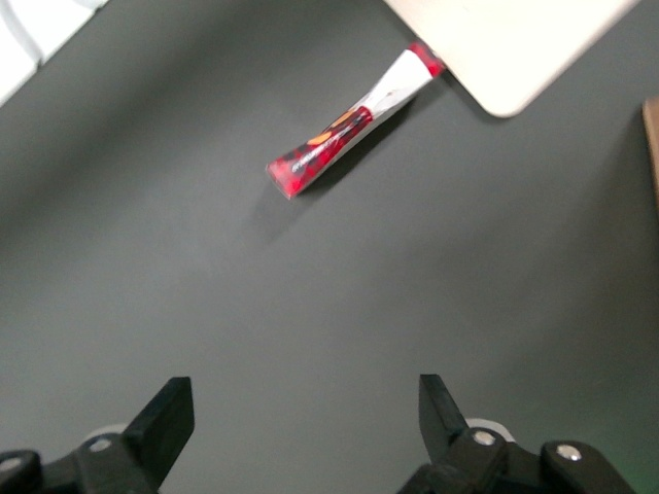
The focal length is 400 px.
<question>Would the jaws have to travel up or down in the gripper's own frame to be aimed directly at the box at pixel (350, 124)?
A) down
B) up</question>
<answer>B)</answer>
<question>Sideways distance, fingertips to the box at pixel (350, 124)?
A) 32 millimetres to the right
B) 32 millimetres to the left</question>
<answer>A)</answer>
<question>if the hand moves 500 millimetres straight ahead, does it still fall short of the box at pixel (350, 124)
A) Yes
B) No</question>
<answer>B)</answer>
